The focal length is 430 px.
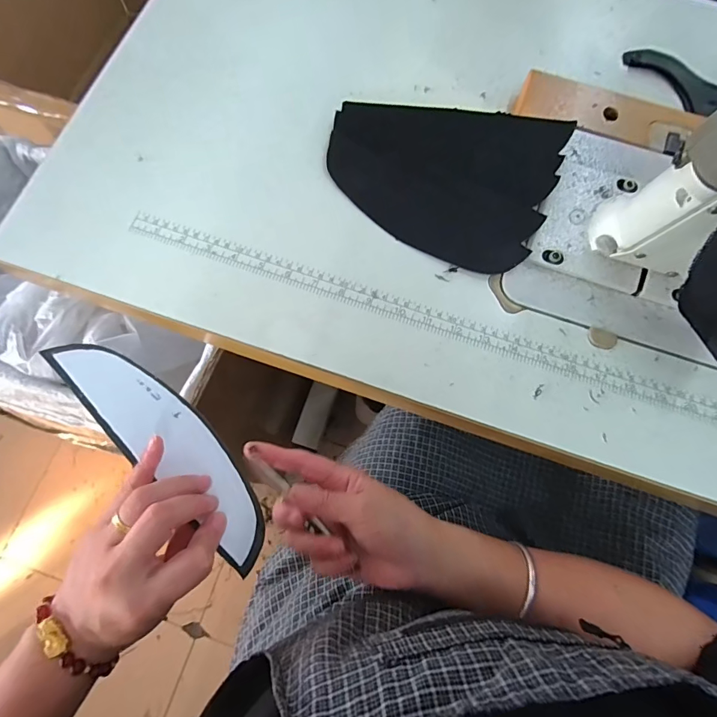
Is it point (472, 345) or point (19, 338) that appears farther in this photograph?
point (19, 338)

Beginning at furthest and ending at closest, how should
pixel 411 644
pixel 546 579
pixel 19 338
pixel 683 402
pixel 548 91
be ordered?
pixel 19 338, pixel 548 91, pixel 683 402, pixel 546 579, pixel 411 644

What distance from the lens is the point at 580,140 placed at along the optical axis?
0.394 m

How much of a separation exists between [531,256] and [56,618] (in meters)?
0.444

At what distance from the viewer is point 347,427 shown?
1093 mm

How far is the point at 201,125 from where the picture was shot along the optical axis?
41.7cm

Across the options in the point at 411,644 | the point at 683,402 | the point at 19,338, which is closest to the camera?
the point at 411,644

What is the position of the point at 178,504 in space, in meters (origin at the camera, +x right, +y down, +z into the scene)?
(-0.110, 0.089, 0.261)

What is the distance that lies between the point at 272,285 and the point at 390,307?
0.345 feet

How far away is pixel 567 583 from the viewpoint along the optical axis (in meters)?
0.310

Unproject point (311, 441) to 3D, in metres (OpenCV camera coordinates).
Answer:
(-0.105, 0.188, 0.969)

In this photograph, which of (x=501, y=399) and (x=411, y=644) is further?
(x=501, y=399)

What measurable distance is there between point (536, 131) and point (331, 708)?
450 millimetres

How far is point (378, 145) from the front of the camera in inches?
15.79

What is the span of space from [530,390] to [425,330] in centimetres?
10.0

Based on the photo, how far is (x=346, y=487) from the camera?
0.336 metres

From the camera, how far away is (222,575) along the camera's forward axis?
1020 millimetres

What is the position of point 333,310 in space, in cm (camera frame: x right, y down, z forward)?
(-2.2, -4.2, 37.2)

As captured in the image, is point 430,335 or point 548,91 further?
point 548,91

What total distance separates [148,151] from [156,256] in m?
0.110

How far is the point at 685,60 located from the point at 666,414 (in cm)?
38.6

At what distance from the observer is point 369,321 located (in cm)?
37.0

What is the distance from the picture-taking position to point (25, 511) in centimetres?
104.7
